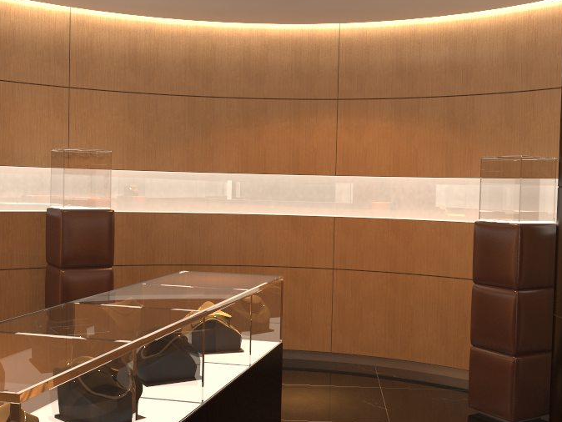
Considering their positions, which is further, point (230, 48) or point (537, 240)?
point (230, 48)

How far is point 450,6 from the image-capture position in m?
6.31

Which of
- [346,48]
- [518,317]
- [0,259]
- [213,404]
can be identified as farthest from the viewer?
[346,48]

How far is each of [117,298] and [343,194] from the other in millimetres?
4253

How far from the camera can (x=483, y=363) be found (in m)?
5.60

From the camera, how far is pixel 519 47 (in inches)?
248

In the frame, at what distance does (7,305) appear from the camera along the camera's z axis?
6670 millimetres

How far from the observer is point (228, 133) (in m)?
7.35

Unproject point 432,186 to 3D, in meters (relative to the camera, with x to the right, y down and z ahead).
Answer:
(1.41, -0.23, 6.86)

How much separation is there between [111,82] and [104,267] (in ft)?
6.14

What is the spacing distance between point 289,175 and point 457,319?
2.13 metres

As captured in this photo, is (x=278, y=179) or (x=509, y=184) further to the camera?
(x=278, y=179)

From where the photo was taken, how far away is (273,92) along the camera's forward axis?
7.34 metres

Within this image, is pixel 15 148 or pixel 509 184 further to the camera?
pixel 15 148

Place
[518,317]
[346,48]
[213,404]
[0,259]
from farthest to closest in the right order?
[346,48], [0,259], [518,317], [213,404]

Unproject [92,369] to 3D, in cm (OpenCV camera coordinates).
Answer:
(-53, 44, 208)

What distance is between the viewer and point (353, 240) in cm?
720

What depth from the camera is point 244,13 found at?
6.83 metres

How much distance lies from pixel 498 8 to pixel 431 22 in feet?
2.27

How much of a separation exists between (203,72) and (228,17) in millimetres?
628

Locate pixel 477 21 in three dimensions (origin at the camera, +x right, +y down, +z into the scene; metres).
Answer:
(1.76, -1.70, 6.58)

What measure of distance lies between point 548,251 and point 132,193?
12.7 feet

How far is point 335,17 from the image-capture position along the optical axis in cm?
684
